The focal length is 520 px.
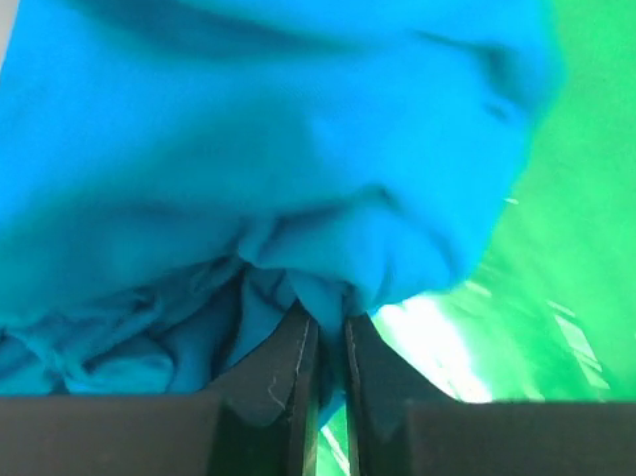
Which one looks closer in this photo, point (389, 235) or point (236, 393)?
point (236, 393)

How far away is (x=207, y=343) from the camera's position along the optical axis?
0.139 meters

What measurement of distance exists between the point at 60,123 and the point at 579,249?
195 millimetres

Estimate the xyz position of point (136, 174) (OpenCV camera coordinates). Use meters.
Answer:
(-0.045, -0.016, 0.129)

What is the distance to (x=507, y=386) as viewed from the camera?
214 millimetres

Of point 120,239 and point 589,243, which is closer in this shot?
point 120,239

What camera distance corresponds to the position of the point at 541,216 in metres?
0.209

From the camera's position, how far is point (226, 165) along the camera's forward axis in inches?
5.03

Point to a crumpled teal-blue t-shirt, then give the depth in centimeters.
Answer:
(254, 123), 12.6 centimeters

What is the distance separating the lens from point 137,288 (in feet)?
0.456

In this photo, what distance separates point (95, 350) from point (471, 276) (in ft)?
0.465

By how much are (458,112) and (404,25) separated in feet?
0.094

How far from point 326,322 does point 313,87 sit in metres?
0.057

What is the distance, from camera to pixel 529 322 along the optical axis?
0.698ft

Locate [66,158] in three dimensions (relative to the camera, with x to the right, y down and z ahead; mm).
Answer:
(-65, -20, 136)

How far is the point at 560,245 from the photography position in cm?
21.1

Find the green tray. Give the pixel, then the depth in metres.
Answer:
(635,189), 0.210 metres

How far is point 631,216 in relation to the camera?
0.211 meters

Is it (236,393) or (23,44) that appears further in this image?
(23,44)
